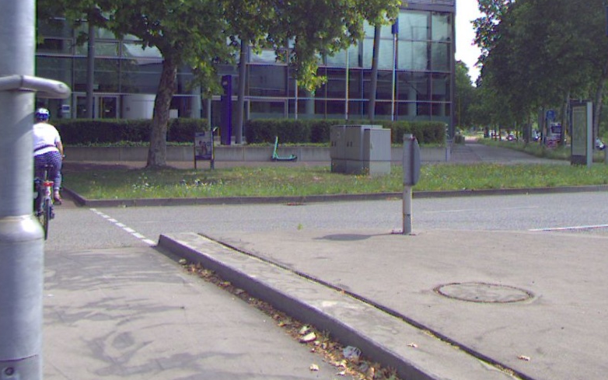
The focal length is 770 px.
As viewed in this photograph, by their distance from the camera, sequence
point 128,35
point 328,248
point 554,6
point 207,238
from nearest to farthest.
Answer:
point 328,248, point 207,238, point 128,35, point 554,6

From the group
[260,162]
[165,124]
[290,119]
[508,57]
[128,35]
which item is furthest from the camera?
[508,57]

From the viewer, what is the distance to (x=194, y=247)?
32.3ft

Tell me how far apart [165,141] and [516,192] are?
53.0ft

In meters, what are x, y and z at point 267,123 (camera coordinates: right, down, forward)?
(-1.72, -2.91, 34.54)

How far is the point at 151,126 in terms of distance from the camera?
1235 inches

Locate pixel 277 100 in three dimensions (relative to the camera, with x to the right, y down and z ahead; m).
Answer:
(-2.04, -6.55, 57.80)

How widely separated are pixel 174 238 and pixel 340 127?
2497cm

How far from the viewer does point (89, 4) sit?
1782cm

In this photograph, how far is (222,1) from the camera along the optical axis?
17958mm

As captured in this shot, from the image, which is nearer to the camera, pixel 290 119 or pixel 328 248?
pixel 328 248

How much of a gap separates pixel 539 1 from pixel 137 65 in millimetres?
27302

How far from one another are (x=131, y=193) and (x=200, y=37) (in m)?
12.6

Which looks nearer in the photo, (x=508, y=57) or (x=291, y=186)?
(x=291, y=186)

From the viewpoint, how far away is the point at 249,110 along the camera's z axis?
33.6 m

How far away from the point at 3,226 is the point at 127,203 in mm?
2564

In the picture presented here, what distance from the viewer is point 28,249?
9.83m

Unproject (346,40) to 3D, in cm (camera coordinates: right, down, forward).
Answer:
(113, -392, 2069)

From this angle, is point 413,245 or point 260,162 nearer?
point 413,245

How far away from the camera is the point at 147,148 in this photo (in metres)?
30.5

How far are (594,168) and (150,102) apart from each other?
86.9 ft

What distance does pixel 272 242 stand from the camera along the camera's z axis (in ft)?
30.4

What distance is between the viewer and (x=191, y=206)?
15.5m
